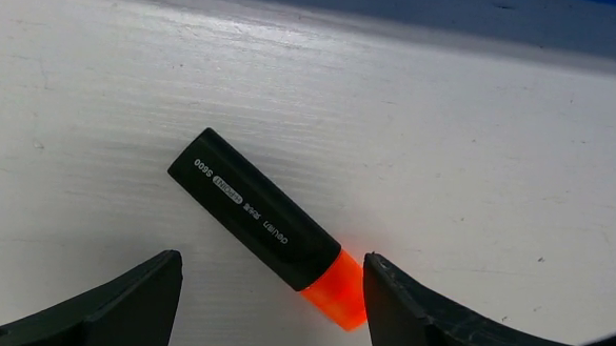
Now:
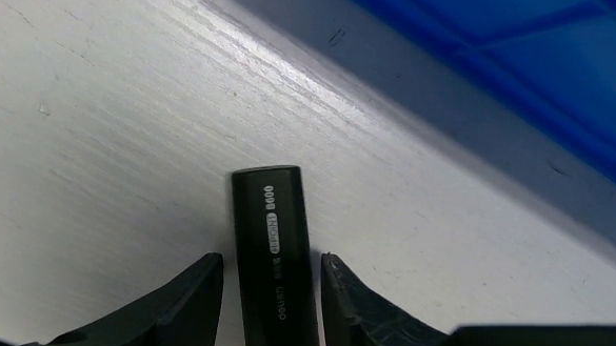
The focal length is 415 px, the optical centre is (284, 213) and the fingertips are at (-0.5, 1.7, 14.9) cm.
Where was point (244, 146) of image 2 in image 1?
[209, 106]
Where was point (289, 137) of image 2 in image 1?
[242, 82]
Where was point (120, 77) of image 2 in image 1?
[82, 92]
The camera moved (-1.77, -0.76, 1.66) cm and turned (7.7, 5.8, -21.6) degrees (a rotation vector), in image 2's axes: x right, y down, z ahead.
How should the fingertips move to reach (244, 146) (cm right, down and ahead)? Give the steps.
In image 1: (209, 106)
Lens distortion: small
With the camera's turn undone = (209, 106) rotated by (-7.7, -5.8, 21.6) degrees = (203, 134)
Disparity in x = 203 - 244 = -41 px
Pixels from centre = 203 - 284 = -81 px
Depth = (focal length × move right - pixels from centre × move ahead) / disparity = (415 × (-1.77) - (-81) × 1.66) / (-41) = (-734.55 - (-134.46)) / (-41) = -600.09 / (-41) = 14.6 cm
Right of the camera = (x - centre x) × depth / focal length = (244 - 284) × 14.6 / 415 = -1.4 cm
Down from the camera = (y - centre y) × depth / focal length = (146 - 213) × 14.6 / 415 = -2.4 cm
Offset = (right, down, depth) - fingertips = (-1.4, -2.4, 14.6) - (-0.5, 1.7, 14.9) = (-0.9, -4.1, -0.3) cm
Between the fingers? no
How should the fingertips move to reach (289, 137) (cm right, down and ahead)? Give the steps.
In image 1: (242, 82)
Lens distortion: small
With the camera's turn undone = (242, 82) rotated by (-7.7, -5.8, 21.6) degrees = (242, 125)
Disparity in x = 242 - 289 = -47 px
Pixels from centre = 242 - 284 = -42 px
Depth = (focal length × move right - pixels from centre × move ahead) / disparity = (415 × (-1.77) - (-42) × 1.66) / (-47) = (-734.55 - (-69.72)) / (-47) = -664.83 / (-47) = 14.1 cm
Right of the camera = (x - centre x) × depth / focal length = (289 - 284) × 14.1 / 415 = 0.2 cm
Down from the camera = (y - centre y) × depth / focal length = (137 - 213) × 14.1 / 415 = -2.6 cm
Offset = (right, down, depth) - fingertips = (0.2, -2.6, 14.1) - (-0.5, 1.7, 14.9) = (0.7, -4.3, -0.8) cm
Between the fingers? no
